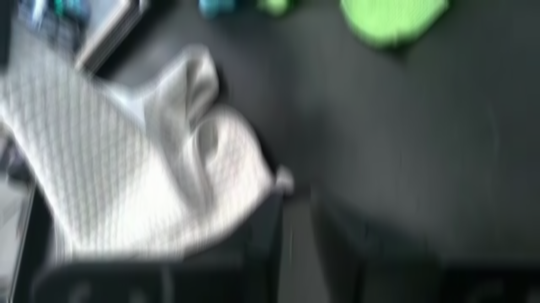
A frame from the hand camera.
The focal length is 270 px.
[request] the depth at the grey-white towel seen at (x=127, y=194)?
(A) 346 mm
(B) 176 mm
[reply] (B) 176 mm
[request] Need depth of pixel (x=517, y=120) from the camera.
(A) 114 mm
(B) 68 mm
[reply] (A) 114 mm
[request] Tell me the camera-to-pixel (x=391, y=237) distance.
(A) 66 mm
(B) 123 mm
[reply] (A) 66 mm
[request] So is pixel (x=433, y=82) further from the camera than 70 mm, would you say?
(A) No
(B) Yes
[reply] (B) Yes
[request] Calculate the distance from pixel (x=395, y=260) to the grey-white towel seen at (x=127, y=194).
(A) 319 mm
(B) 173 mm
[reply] (B) 173 mm
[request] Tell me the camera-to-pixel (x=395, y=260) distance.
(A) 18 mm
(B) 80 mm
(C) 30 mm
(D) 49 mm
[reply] (D) 49 mm
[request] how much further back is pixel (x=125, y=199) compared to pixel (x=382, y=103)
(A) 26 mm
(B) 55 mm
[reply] (A) 26 mm
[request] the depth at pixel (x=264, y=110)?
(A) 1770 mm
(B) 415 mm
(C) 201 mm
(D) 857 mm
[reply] (C) 201 mm
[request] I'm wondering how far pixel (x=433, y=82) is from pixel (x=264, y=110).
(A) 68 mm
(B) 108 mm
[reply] (B) 108 mm
